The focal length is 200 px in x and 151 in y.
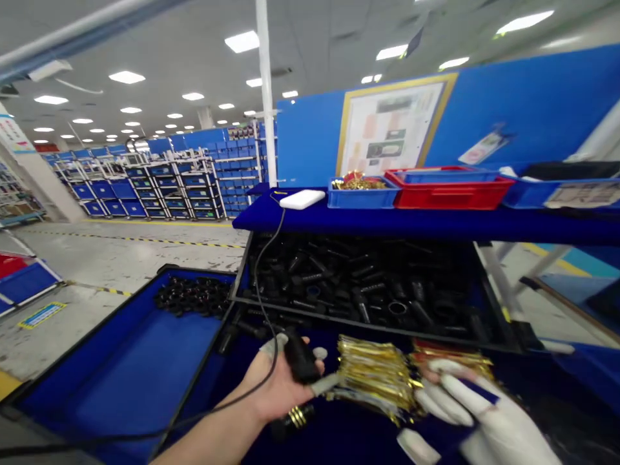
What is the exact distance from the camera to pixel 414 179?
20.65 inches

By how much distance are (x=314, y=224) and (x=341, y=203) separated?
7.34 inches

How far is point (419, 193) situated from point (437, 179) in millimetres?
44

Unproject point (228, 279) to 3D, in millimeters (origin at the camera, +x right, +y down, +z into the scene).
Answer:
(-332, 262, 778)

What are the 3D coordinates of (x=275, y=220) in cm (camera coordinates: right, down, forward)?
(-11.9, -5.3, 67.7)

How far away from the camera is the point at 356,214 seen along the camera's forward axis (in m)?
0.70

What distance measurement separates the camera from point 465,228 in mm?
681

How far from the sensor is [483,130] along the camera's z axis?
687 millimetres

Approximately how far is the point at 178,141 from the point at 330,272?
5850mm

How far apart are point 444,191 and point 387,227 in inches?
8.32

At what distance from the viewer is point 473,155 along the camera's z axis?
2.408 ft

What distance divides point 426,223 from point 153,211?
15.736 ft

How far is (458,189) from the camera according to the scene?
513mm

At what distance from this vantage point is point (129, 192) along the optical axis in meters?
3.42

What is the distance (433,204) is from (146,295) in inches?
39.14

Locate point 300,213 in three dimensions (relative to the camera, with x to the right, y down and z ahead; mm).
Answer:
(-37, -88, 707)

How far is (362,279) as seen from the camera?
2.307 ft

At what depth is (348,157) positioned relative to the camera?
712 mm
